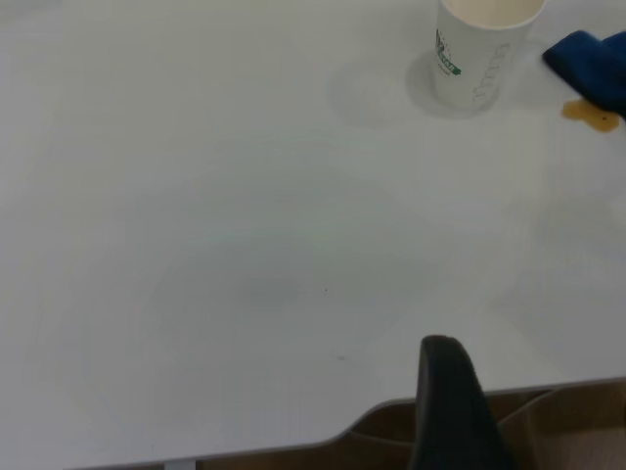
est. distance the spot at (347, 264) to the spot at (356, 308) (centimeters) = 4.1
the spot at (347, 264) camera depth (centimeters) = 51.9
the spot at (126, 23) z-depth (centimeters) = 64.7
